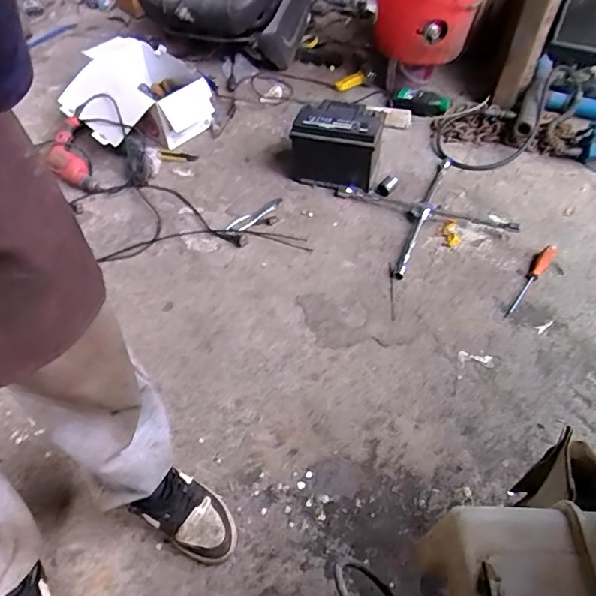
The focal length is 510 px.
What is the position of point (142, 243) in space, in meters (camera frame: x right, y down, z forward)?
(-0.451, -0.158, 1.475)

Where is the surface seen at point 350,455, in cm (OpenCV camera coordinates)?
(10.5, 31.7, 102.2)

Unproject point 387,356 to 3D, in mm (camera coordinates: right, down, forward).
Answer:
(205, 135, 1159)

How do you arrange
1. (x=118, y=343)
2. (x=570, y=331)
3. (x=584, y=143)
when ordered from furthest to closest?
(x=584, y=143), (x=570, y=331), (x=118, y=343)

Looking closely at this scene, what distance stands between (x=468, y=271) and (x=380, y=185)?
41.0cm

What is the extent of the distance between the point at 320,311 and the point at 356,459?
0.389 metres

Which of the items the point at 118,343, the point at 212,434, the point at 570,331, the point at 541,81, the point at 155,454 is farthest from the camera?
the point at 541,81

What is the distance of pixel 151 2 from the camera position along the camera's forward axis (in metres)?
2.000

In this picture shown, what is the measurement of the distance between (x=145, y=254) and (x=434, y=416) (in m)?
0.891

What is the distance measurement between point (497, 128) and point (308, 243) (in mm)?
748

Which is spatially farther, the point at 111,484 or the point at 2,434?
the point at 2,434

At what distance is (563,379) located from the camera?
110.0 cm

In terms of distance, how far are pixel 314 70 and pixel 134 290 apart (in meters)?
1.391

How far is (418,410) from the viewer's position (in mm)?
1075

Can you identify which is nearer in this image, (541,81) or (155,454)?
(155,454)

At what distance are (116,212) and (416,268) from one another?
942 millimetres

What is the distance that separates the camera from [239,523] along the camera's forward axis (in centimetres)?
94.0

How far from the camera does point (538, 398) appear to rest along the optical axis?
1.066 metres

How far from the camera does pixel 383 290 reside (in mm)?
1312

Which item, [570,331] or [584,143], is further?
[584,143]

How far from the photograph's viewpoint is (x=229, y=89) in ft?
6.919

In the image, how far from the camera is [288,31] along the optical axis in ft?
6.955

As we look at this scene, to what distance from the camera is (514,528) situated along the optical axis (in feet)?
1.061
